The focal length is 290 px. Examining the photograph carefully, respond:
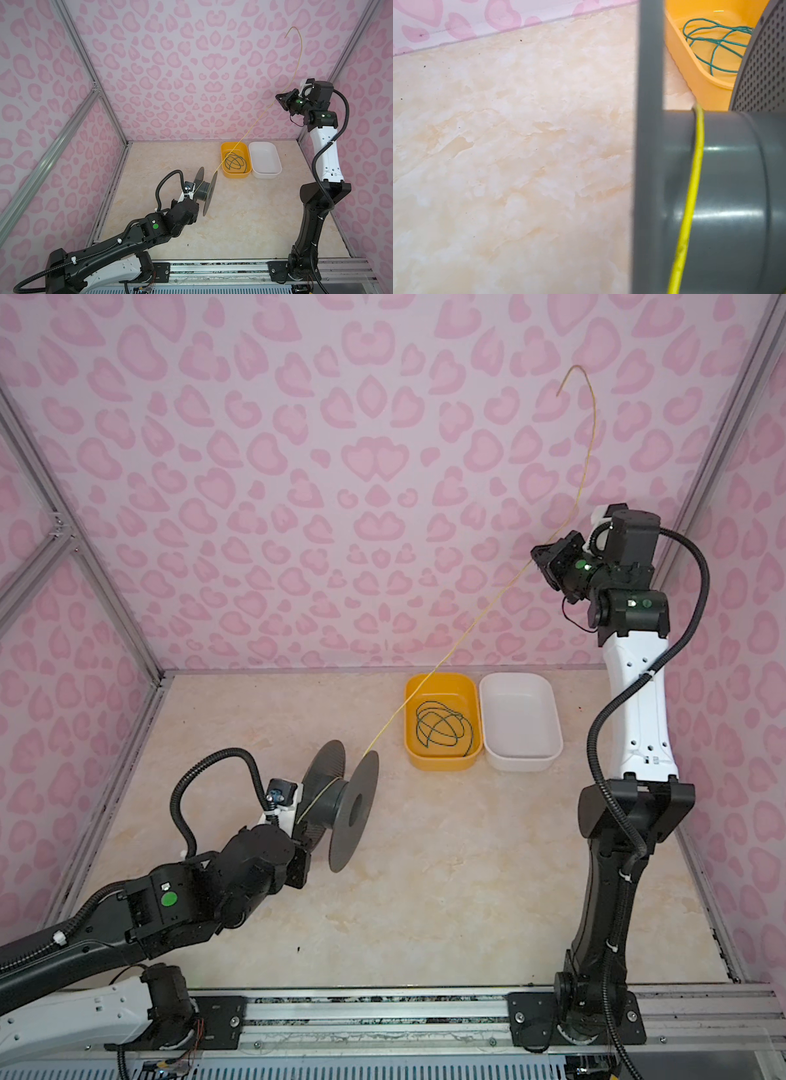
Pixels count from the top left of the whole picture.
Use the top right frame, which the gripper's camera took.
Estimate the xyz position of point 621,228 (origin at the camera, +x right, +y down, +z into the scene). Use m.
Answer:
(0.037, 0.085, 0.310)

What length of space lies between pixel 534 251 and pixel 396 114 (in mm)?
303

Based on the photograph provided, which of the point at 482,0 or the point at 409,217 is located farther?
the point at 482,0

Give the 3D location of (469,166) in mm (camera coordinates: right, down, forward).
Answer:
(-146, 26, 398)

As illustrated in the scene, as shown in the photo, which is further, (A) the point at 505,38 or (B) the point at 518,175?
(A) the point at 505,38

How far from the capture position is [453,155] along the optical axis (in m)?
0.414

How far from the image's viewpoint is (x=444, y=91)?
1.614ft

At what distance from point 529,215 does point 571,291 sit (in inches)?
3.89

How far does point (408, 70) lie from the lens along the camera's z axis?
535mm

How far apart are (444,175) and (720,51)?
423mm

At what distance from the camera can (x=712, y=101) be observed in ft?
1.169

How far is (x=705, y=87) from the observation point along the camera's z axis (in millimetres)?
351

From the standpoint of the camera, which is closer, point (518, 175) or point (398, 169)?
point (518, 175)

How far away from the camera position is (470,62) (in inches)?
20.67

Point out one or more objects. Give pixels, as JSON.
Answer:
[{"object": "yellow cable", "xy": [691, 195]}, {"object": "dark green cable", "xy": [715, 37]}]

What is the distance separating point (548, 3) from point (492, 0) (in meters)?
0.093

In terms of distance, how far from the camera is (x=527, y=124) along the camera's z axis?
42.6 cm

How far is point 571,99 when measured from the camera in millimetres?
440
